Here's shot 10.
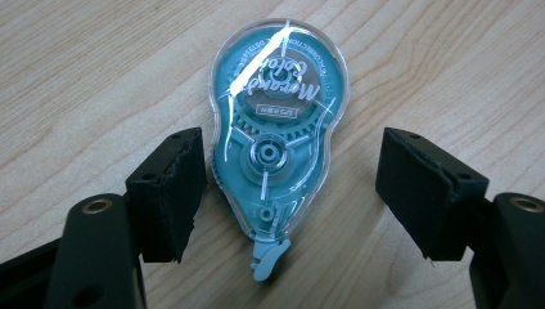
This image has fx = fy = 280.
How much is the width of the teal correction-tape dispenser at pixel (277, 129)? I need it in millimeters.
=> about 37 mm
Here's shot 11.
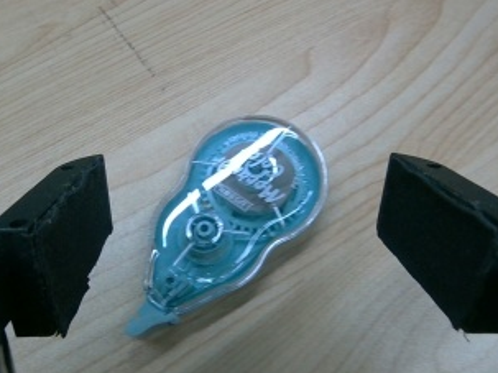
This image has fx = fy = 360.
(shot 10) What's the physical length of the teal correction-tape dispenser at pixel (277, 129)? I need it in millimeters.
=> about 80 mm
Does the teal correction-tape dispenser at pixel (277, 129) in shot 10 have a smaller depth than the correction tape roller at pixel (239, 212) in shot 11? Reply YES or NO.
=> YES
